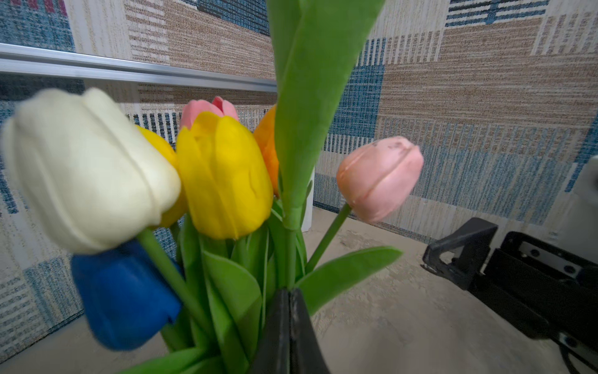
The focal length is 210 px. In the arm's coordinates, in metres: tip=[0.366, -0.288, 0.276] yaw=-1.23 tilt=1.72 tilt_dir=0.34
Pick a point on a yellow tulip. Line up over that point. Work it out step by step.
Yellow tulip: at (225, 179)
Going straight down, the gripper lands at: (285, 301)
Offset right in the picture ≈ -0.021 m
Offset up in the picture ≈ -0.004 m
Picture right, in the arm's axes = (cos(yaw), sin(yaw)) = (cos(-1.23), sin(-1.23)) = (0.334, -0.942)
Picture up, in the arm's axes = (-sin(yaw), cos(yaw)) = (0.942, 0.334)
Move = offset right * picture right + offset up * picture up = -0.021 * (0.334, -0.942) + (-0.004) * (0.942, 0.334) = (-0.011, 0.018) m
Goal = tip + move = (0.366, -0.288) + (-0.011, 0.018) = (0.355, -0.270) m
Distance to move = sqrt((-0.011)^2 + 0.018^2) = 0.021 m
Lined up already (within 0.02 m)? 0.021 >= 0.02, so no
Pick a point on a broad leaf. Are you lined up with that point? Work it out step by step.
Broad leaf: at (374, 259)
Going straight down, the gripper lands at: (285, 301)
Offset right in the picture ≈ 0.040 m
Offset up in the picture ≈ 0.005 m
Picture right, in the arm's axes = (cos(yaw), sin(yaw)) = (cos(-1.23), sin(-1.23)) = (0.334, -0.942)
Picture up, in the arm's axes = (-sin(yaw), cos(yaw)) = (0.942, 0.334)
Move = offset right * picture right + offset up * picture up = 0.040 * (0.334, -0.942) + 0.005 * (0.942, 0.334) = (0.018, -0.036) m
Goal = tip + move = (0.366, -0.288) + (0.018, -0.036) = (0.384, -0.324) m
Distance to move = sqrt(0.018^2 + (-0.036)^2) = 0.040 m
Lined up (within 0.02 m)? 0.040 >= 0.02, so no
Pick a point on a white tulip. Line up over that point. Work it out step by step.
White tulip: at (98, 184)
Going straight down, the gripper lands at: (285, 301)
Offset right in the picture ≈ -0.048 m
Offset up in the picture ≈ -0.023 m (measured in the arm's xy plane; from this camera angle, the point appears above the landing spot)
Picture right, in the arm's axes = (cos(yaw), sin(yaw)) = (cos(-1.23), sin(-1.23)) = (0.334, -0.942)
Picture up, in the arm's axes = (-sin(yaw), cos(yaw)) = (0.942, 0.334)
Move = offset right * picture right + offset up * picture up = -0.048 * (0.334, -0.942) + (-0.023) * (0.942, 0.334) = (-0.038, 0.038) m
Goal = tip + move = (0.366, -0.288) + (-0.038, 0.038) = (0.328, -0.250) m
Distance to move = sqrt((-0.038)^2 + 0.038^2) = 0.054 m
Lined up already (within 0.02 m)? 0.054 >= 0.02, so no
